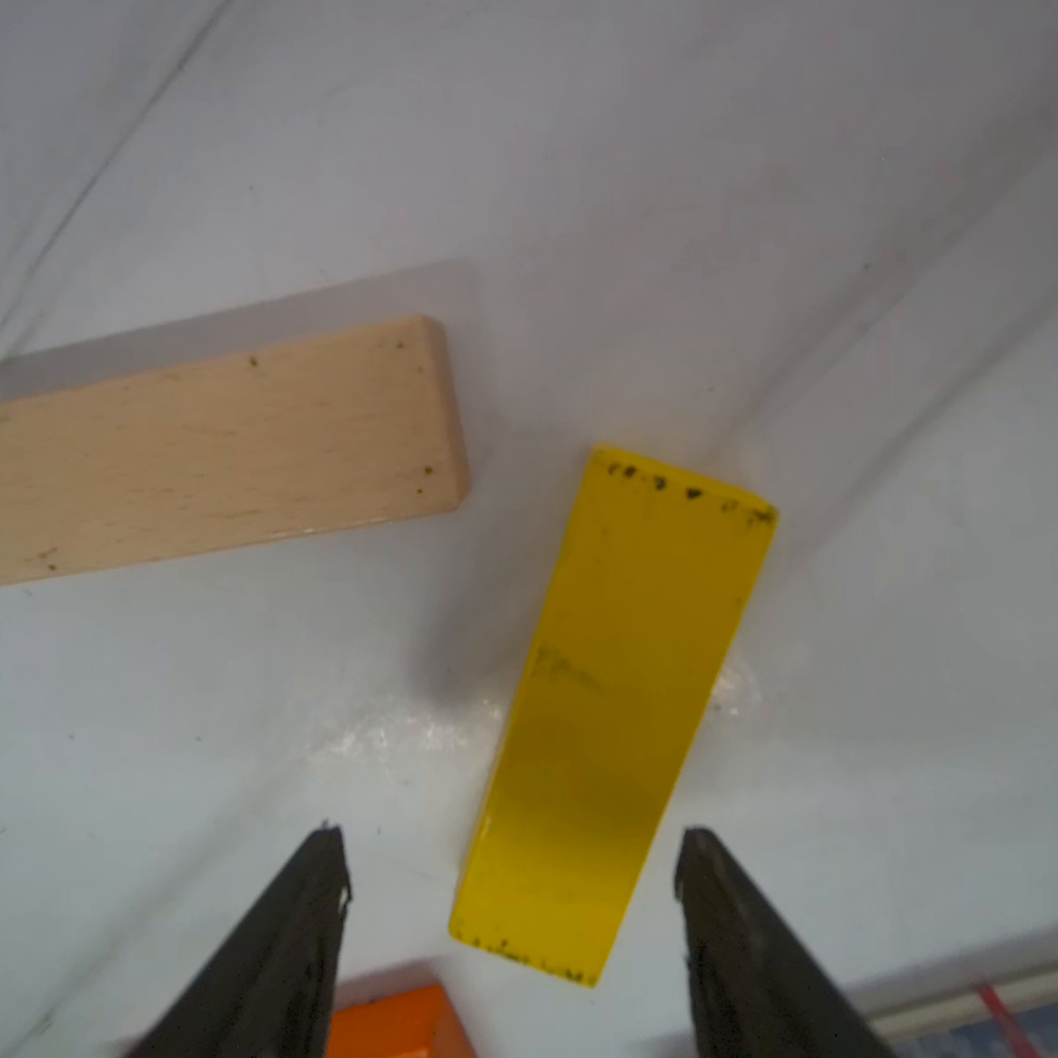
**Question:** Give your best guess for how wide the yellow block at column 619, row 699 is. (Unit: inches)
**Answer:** 1.2 inches

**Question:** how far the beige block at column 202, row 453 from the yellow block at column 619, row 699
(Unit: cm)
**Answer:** 7.8 centimetres

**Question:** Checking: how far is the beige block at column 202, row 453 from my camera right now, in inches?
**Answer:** 4.0 inches

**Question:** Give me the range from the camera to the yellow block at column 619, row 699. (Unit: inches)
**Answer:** 3.9 inches

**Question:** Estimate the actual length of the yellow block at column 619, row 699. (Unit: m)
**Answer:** 0.088 metres

